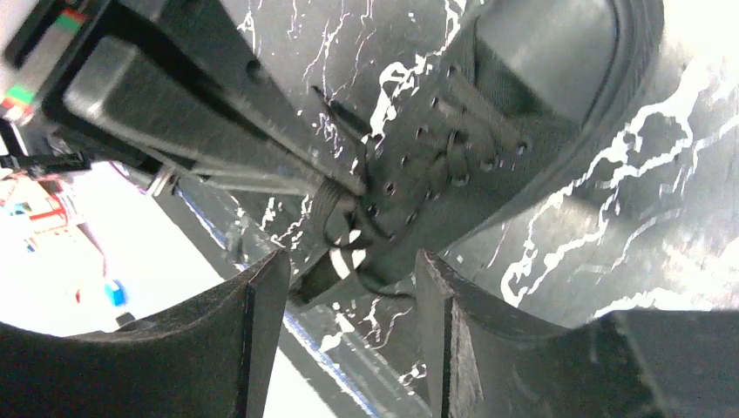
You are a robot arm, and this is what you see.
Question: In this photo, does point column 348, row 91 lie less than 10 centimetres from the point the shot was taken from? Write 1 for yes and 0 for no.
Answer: 0

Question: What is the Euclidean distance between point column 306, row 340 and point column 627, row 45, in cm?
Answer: 36.3 centimetres.

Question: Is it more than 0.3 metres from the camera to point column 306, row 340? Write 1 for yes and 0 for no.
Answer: 1

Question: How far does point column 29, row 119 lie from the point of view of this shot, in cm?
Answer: 10.1 centimetres.

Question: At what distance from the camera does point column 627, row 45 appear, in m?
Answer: 0.136 metres.

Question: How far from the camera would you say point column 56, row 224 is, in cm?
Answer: 70.4 centimetres.

